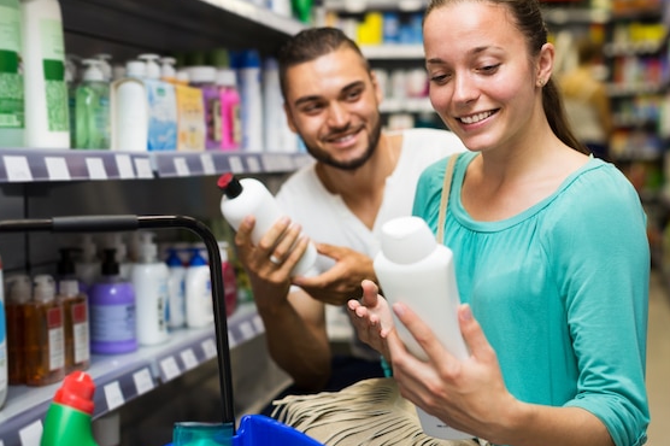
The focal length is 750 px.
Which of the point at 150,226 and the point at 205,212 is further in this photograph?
the point at 205,212

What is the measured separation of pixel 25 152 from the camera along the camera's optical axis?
1.46 m

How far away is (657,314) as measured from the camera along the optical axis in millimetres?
6109

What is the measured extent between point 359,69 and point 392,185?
0.36 meters

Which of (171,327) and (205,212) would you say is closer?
(171,327)

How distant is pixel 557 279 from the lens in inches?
45.9

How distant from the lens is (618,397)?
106 cm

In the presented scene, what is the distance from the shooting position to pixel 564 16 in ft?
24.8

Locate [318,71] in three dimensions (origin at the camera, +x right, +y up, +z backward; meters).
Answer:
(-0.05, 0.43, -2.15)

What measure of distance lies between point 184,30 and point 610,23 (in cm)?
713

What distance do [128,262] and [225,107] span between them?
67 centimetres

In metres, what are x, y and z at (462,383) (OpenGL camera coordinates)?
(0.15, -0.19, -0.88)

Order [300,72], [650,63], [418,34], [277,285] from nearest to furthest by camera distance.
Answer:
[277,285] → [300,72] → [418,34] → [650,63]

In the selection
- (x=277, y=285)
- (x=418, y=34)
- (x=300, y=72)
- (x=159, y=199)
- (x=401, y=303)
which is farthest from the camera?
(x=418, y=34)

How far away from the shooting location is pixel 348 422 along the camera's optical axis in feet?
4.09

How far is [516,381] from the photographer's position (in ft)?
3.99

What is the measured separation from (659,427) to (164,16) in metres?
2.83

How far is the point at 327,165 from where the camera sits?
91.4 inches

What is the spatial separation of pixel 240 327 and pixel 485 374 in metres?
1.64

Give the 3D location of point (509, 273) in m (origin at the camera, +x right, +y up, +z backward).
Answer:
(0.28, -0.08, -1.20)

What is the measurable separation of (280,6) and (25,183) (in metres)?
1.20

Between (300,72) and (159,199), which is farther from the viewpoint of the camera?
(159,199)

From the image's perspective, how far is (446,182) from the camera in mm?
1467
